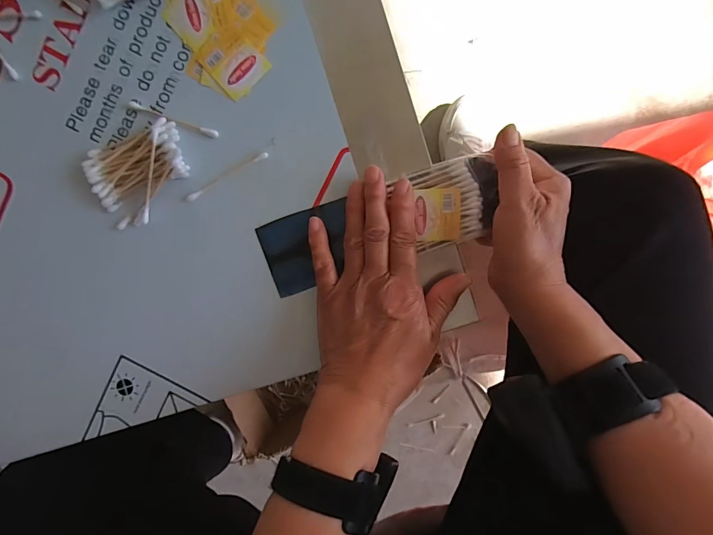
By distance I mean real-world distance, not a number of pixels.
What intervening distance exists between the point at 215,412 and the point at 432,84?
724mm

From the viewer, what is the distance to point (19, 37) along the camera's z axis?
0.31 m

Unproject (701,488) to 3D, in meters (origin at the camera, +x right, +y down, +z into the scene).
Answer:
(0.179, 0.115, 0.205)

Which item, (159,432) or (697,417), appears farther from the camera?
(159,432)

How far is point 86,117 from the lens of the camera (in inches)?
12.34

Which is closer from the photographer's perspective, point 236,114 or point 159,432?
point 236,114

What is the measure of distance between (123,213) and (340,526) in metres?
0.28

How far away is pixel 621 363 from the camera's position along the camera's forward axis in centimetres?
23.7

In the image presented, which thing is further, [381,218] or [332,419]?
[381,218]

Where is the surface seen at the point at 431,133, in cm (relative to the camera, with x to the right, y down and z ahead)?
(14.1, -25.1, 74.5)

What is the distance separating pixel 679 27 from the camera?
0.72m

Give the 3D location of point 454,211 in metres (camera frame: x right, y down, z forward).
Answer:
(0.073, -0.042, 0.295)

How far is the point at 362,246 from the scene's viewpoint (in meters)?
0.29

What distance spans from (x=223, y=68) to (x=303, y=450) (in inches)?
11.14

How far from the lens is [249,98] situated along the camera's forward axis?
1.016 ft

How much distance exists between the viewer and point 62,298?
0.41 meters

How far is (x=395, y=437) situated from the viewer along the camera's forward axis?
78.1cm

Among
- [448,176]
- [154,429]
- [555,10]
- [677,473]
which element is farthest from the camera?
[555,10]

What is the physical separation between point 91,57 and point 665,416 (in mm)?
462

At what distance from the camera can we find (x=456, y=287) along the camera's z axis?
28.8cm

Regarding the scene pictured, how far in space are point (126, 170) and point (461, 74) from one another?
25.21 inches

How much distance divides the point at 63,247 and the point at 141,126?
163 millimetres

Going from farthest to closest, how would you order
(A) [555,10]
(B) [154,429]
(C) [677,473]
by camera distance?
(A) [555,10] > (B) [154,429] > (C) [677,473]
